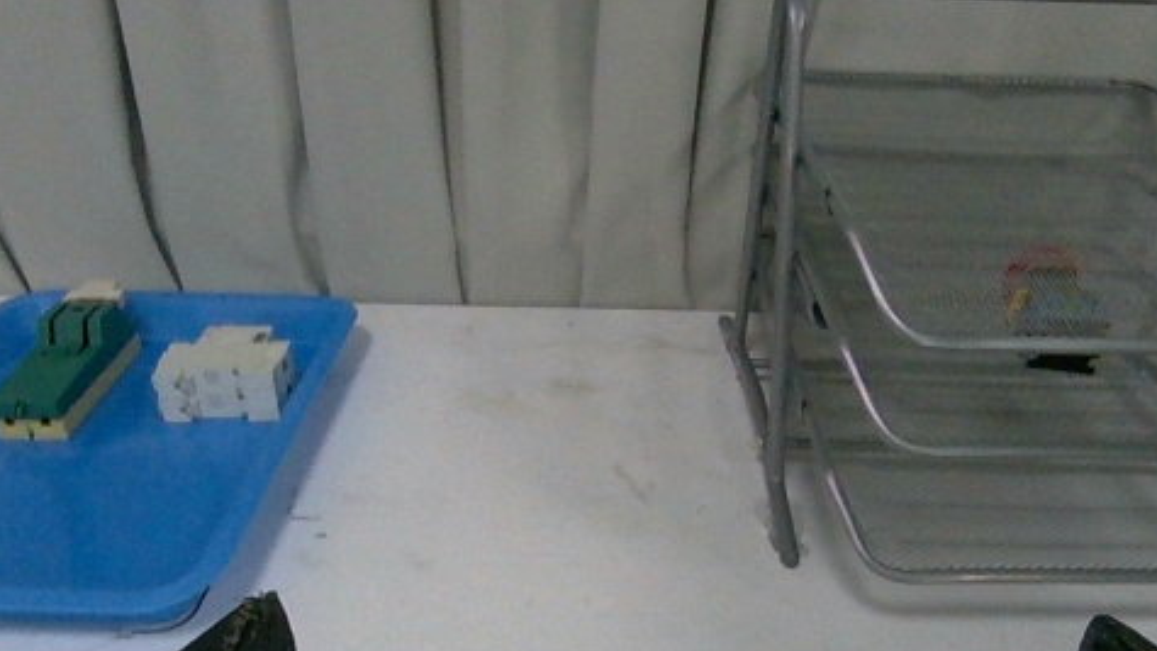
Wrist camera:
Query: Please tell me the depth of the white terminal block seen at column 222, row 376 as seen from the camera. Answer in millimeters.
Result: 593
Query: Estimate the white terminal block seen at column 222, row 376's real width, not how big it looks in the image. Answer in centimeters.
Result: 8
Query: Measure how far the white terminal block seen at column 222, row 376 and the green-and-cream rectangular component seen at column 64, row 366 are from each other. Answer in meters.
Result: 0.11
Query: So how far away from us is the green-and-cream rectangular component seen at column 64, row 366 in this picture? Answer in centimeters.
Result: 61
